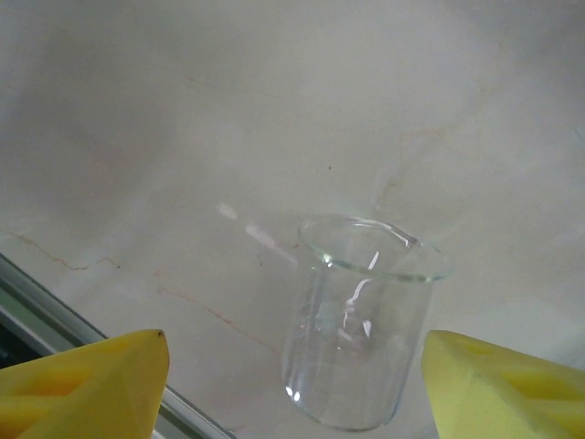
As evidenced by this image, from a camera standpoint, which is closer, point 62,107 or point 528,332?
point 528,332

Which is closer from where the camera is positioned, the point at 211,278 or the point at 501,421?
the point at 501,421

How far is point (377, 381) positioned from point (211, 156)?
0.117 metres

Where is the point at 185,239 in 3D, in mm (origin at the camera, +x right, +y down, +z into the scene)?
(-47, 9, 160)

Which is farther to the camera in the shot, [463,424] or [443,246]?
[443,246]

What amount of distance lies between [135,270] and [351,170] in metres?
0.112

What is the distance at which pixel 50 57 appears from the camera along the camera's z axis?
15.7cm

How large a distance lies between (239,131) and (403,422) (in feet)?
0.460

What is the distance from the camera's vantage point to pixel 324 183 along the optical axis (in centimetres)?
13.8

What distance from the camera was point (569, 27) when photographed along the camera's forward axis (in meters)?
0.108

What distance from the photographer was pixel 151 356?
0.278 ft

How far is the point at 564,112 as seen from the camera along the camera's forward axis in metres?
0.113

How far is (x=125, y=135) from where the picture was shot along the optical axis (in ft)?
0.512

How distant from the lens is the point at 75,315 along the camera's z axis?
0.618 ft

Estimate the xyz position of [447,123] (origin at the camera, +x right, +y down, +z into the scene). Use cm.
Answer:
(5.4, -3.3, 12.2)

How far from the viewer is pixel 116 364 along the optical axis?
0.071 meters

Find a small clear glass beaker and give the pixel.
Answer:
[366,320]

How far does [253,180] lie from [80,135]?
85 mm
